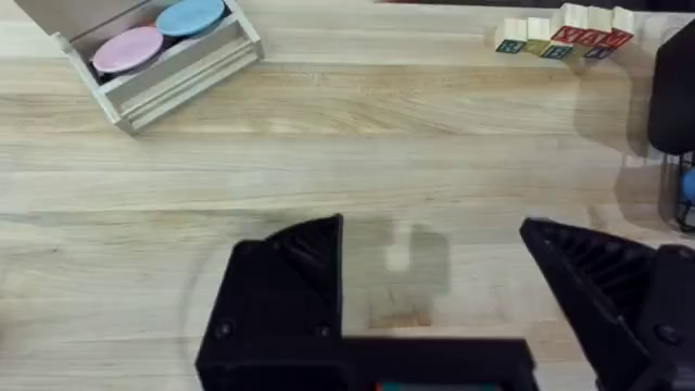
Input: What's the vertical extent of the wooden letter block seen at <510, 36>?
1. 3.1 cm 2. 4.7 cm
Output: 1. 3.1 cm
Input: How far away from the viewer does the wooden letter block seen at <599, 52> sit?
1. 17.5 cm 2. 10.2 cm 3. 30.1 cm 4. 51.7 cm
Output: 4. 51.7 cm
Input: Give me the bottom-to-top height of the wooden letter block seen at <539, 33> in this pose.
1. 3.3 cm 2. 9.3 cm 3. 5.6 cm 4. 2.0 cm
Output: 1. 3.3 cm
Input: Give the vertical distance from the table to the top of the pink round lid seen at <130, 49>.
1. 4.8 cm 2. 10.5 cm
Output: 1. 4.8 cm
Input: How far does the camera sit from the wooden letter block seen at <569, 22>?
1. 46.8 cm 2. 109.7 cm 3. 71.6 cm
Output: 1. 46.8 cm
